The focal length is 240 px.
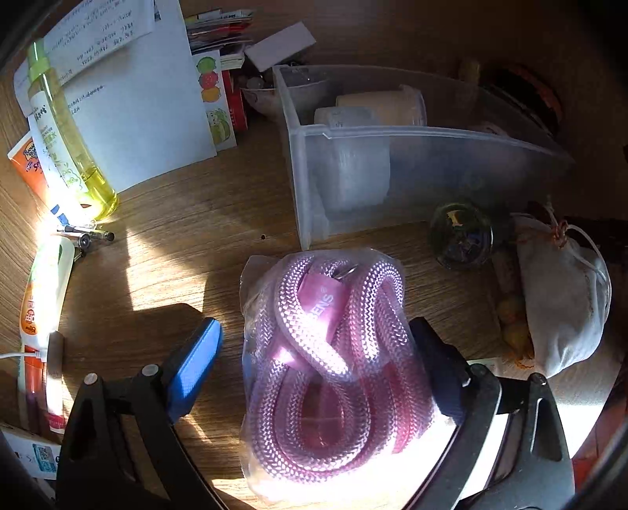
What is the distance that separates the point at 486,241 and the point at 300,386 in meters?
0.108

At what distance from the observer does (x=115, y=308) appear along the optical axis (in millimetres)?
125

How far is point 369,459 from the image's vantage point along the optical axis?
0.202ft

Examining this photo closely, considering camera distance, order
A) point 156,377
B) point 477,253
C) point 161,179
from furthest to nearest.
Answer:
point 161,179 → point 477,253 → point 156,377

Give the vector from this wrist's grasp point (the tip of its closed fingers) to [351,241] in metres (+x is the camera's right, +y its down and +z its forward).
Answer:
(0.024, -0.043, 0.023)

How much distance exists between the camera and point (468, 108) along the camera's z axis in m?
0.226

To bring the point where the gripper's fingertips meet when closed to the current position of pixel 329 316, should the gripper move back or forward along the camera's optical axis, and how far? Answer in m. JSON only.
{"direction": "back", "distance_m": 0.041}

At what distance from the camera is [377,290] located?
9.2cm

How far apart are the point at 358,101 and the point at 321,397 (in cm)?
18.7

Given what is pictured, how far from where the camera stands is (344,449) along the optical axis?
0.208 feet

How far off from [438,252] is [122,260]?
227 millimetres

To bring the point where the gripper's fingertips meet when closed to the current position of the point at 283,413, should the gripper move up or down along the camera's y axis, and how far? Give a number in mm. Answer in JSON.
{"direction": "down", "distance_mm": 22}

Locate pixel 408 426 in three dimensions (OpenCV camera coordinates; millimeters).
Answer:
(34, 62, 67)

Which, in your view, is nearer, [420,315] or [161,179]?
[420,315]

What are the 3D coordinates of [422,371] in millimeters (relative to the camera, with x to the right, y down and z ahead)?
(41, 44, 78)

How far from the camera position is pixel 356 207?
0.443 ft

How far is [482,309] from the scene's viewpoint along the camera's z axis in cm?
12.1

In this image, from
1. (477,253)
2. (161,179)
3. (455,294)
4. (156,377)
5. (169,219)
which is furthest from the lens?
(161,179)

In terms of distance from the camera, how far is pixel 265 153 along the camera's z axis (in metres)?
0.217

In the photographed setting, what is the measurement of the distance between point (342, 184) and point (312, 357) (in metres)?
0.081

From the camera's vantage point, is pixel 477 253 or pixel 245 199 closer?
pixel 477 253

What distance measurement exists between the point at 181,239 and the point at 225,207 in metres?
0.042

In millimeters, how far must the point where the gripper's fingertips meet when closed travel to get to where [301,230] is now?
49

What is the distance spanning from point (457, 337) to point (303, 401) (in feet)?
0.302

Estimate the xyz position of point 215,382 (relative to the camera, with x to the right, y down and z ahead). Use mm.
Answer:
(-51, 66, 105)

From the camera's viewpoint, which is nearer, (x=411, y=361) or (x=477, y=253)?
(x=411, y=361)

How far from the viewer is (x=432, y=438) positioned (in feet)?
0.271
